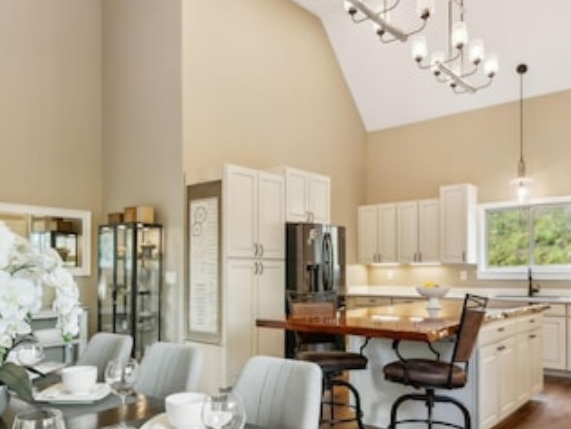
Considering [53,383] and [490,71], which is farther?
[490,71]

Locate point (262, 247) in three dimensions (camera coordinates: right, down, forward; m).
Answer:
(-0.25, 0.36, 5.00)

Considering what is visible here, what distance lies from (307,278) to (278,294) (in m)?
0.35

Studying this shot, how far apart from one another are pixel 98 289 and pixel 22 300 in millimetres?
4314

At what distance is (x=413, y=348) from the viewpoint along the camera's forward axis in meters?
3.51

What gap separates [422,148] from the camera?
24.6 feet

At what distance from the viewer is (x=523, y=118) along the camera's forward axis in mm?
6688

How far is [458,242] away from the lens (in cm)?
663

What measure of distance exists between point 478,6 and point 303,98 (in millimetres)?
2215

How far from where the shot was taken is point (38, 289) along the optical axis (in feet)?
4.66

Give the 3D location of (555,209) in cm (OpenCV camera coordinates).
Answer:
(332, -1, 642)

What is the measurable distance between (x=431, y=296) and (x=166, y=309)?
8.39 feet

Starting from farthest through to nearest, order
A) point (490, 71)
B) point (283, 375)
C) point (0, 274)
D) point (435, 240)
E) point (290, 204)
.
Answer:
point (435, 240)
point (290, 204)
point (490, 71)
point (283, 375)
point (0, 274)

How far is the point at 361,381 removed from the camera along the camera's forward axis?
3.70 metres

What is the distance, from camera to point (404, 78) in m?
7.18

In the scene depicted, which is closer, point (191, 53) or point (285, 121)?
point (191, 53)

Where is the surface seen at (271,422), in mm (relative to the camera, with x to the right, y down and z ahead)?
(-53, 743, 1676)

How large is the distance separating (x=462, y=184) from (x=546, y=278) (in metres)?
1.57

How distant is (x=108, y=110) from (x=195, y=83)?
128 cm

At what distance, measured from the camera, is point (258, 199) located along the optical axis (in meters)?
5.00

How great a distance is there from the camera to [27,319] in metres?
1.55

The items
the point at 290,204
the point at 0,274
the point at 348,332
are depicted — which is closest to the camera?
the point at 0,274

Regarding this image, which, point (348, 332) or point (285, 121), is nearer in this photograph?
point (348, 332)
